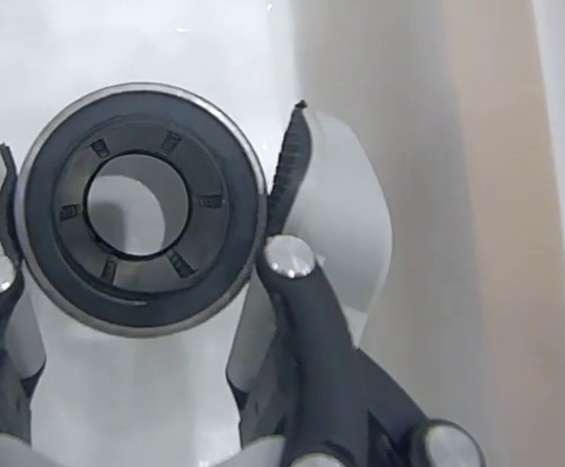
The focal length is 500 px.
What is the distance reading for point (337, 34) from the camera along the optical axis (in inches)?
6.30

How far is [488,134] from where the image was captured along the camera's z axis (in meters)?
0.105

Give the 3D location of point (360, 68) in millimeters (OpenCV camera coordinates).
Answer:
(23, -48, 150)

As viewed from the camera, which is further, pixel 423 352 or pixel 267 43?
pixel 267 43

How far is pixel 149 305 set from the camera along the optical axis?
97 millimetres

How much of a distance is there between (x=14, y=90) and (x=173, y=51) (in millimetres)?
57

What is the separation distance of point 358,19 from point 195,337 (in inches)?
4.46

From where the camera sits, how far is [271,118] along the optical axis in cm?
17.4

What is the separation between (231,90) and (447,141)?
80mm

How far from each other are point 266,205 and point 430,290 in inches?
2.01

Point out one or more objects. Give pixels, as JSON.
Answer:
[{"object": "black ring-shaped bearing", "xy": [140, 128]}]

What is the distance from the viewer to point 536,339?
102 mm

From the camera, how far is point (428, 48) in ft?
0.387

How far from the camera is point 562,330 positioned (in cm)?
9.6

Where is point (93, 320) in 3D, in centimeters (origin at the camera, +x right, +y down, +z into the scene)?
(-3.6, 1.7, 9.5)

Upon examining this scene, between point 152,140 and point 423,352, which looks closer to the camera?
point 152,140

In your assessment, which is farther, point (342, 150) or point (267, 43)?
point (267, 43)

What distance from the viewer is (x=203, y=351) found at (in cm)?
17.4
